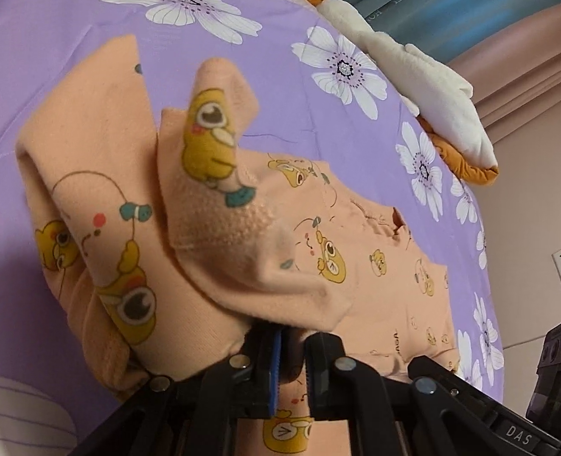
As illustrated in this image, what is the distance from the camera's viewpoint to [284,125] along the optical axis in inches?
8.85

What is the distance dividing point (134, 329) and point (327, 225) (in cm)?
14.5

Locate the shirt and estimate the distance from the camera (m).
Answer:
[210,206], 0.067 m

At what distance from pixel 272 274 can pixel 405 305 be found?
0.610ft

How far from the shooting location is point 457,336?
29.9 cm

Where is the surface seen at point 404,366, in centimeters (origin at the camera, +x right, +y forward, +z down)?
(9.2, 15.9, 10.3)

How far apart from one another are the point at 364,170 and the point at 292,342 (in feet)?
0.841

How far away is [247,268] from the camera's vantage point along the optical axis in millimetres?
73

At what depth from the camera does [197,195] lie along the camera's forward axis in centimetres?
6.7

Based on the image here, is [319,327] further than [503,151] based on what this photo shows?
No

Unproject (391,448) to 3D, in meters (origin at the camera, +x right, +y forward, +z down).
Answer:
(0.023, 0.036, 0.046)

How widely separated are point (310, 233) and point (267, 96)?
0.153m

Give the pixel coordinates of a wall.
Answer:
[557, 167]

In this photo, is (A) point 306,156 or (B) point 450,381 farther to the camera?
(A) point 306,156

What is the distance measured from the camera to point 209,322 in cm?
7.5

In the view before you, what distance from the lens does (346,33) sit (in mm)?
605

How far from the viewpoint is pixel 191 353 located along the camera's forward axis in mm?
70

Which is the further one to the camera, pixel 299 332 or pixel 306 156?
pixel 306 156

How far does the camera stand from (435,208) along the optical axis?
512 millimetres
